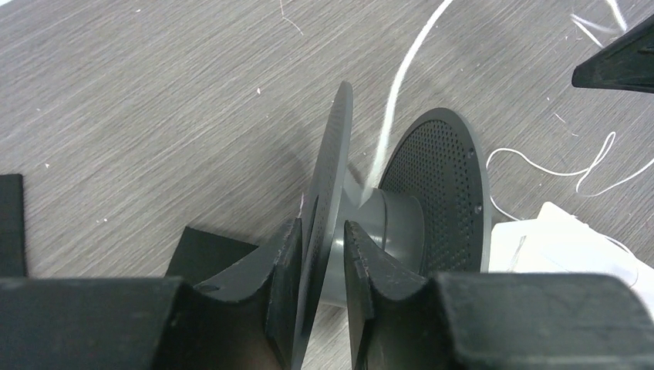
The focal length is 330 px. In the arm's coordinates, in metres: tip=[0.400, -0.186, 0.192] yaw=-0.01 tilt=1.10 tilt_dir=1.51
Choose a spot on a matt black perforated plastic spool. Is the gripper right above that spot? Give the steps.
Matt black perforated plastic spool: at (434, 173)
Spot straight below the gripper: (321, 226)
Offset right in the image: about 0.068 m
Offset up in the image: about 0.035 m
Image right, in the arm's axes = (cos(yaw), sin(yaw)) = (cos(-0.01), sin(-0.01)) = (1.000, -0.010)
Image up, in the arm's axes = (-sin(yaw), cos(yaw)) = (0.010, 1.000)
Move = offset right * image right + offset up * image up = 0.068 * (1.000, -0.010) + 0.035 * (0.010, 1.000) = (0.068, 0.034) m
Goal = tip + move = (0.400, -0.186) + (0.068, 0.034) = (0.468, -0.152) m
Length of the move = sqrt(0.068^2 + 0.034^2) = 0.076 m
Lined up (within 0.02 m)? 0.076 >= 0.02, so no
